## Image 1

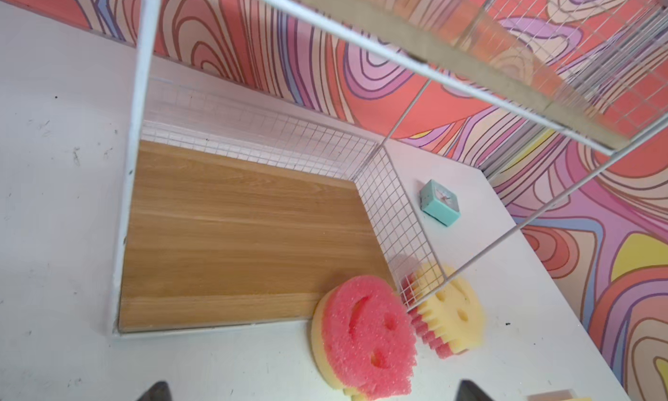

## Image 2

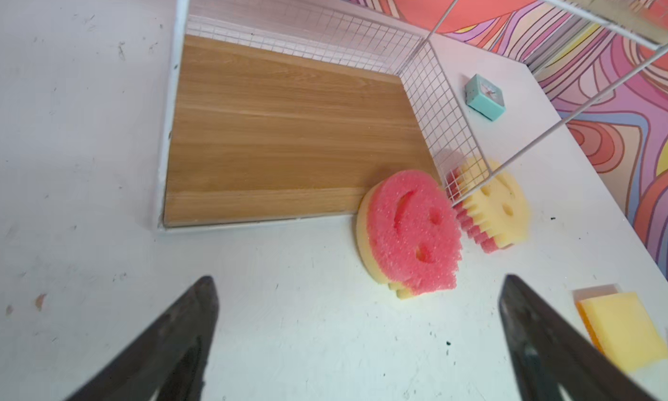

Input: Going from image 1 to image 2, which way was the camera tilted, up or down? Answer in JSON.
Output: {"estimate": "down"}
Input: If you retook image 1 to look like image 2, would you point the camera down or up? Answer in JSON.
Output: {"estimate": "down"}
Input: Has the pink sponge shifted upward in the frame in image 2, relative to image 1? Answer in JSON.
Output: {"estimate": "yes"}
